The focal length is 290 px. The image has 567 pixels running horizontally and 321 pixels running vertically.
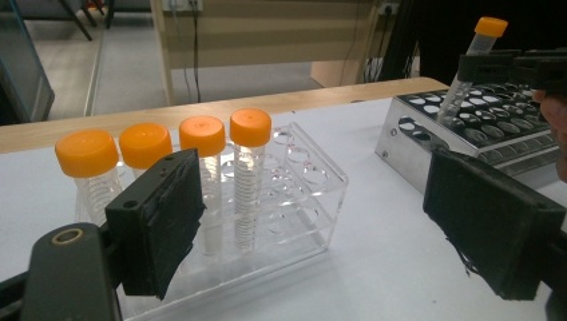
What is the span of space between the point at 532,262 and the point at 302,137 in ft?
0.56

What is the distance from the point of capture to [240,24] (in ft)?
4.62

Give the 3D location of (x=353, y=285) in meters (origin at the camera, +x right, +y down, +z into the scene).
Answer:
(0.051, 0.090, 0.208)

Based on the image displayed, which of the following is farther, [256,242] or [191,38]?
[191,38]

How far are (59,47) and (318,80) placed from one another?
2.27 m

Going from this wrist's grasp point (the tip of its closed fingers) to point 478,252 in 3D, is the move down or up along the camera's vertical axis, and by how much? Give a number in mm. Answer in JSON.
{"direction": "down", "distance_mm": 24}

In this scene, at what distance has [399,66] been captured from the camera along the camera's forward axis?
1.43 meters

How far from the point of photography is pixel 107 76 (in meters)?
2.10

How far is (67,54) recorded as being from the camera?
2394 millimetres

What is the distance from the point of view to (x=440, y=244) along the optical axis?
246mm

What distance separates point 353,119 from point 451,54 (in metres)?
1.10

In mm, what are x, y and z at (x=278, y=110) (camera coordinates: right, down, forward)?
(-7, -79, 459)

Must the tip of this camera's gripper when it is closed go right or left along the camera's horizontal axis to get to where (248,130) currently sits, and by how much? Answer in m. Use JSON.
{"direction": "left", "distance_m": 0.026}

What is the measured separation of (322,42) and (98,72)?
66.31 inches

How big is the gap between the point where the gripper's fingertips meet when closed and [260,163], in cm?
4.9

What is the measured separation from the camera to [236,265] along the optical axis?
0.20m

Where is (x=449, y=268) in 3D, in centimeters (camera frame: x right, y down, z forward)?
(13.2, 8.5, 22.7)

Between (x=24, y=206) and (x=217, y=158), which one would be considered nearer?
(x=217, y=158)

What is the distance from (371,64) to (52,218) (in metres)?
1.83

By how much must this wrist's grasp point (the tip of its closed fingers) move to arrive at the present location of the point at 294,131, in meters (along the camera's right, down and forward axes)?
(0.000, -0.025, 0.122)

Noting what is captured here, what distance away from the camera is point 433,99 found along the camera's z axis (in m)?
0.31

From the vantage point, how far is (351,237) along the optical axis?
244 millimetres

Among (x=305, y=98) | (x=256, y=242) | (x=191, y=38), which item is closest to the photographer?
(x=256, y=242)

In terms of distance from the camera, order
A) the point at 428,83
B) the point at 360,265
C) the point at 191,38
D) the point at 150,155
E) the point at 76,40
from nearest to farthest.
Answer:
the point at 150,155, the point at 360,265, the point at 428,83, the point at 191,38, the point at 76,40

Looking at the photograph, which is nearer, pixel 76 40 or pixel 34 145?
pixel 34 145

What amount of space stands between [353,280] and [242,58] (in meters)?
1.46

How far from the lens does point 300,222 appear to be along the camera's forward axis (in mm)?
208
